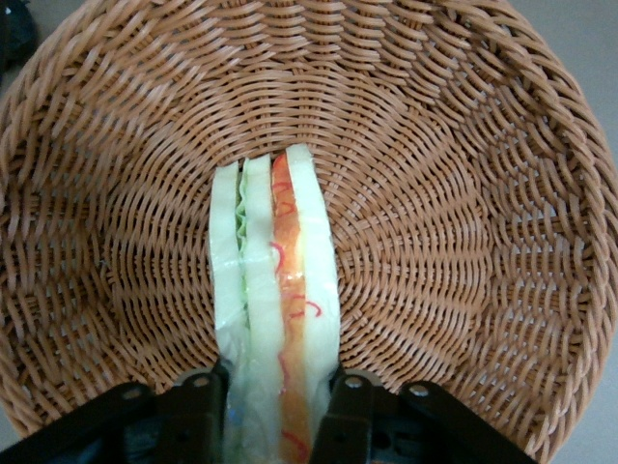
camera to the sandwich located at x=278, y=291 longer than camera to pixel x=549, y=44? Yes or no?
No
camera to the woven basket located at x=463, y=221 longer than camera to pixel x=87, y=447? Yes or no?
Yes
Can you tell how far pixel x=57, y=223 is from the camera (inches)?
Around 7.2 inches
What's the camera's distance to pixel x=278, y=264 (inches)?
Around 5.6 inches
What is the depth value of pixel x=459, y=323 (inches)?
Around 8.3 inches
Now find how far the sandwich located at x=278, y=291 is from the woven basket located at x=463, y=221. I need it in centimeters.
Around 11.8 centimeters
